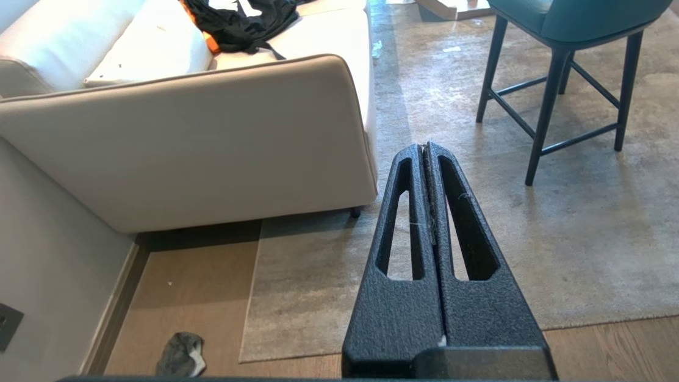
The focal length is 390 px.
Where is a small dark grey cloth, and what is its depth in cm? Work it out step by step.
Pixel: (180, 356)
Edges: (161, 354), (202, 354)
Span in pixels = 202 − 161 = 41 px
Actual span ≈ 11.1 cm
Distance from the camera = focal length × actual span / span in pixels = 390 × 11.1 / 41 = 105.6 cm
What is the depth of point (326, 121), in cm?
96.2
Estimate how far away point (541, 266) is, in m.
1.19
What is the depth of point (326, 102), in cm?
91.9
